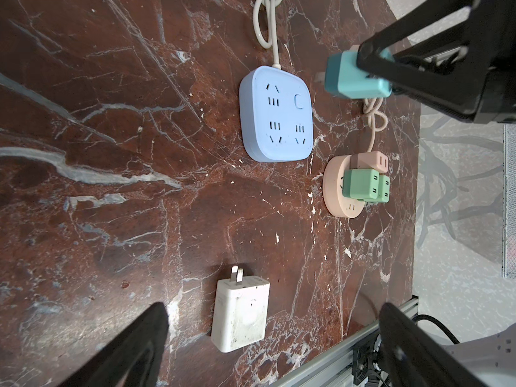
**What's the remaining forward stroke to the white charger at pixel <242, 294>?**
That'd be 9.3 centimeters.

**The white charger at pixel <242, 294> sideways from the fingers: how far?**
It's 3.2 centimeters to the left.

